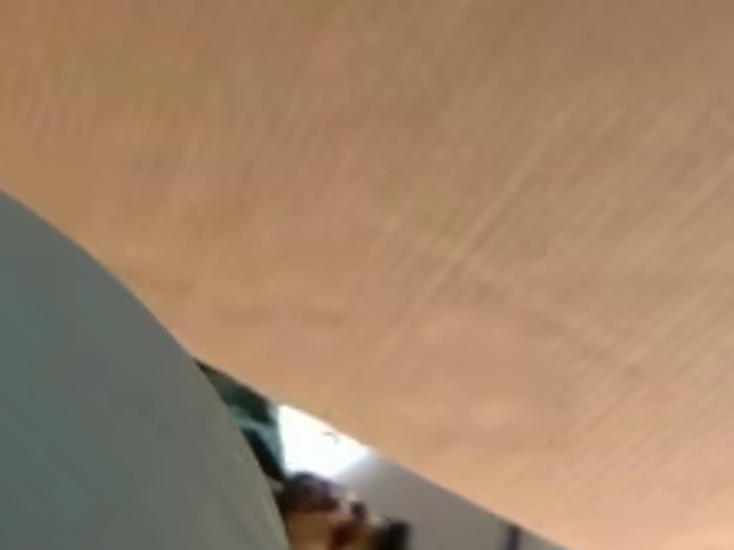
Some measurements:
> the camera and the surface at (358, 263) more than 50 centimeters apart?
no
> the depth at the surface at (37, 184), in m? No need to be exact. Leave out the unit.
0.43
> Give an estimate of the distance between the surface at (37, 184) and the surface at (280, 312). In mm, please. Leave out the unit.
112
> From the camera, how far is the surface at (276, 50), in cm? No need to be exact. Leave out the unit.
35
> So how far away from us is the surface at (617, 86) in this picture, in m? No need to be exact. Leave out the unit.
0.33
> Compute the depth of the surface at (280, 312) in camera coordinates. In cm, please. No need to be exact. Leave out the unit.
44
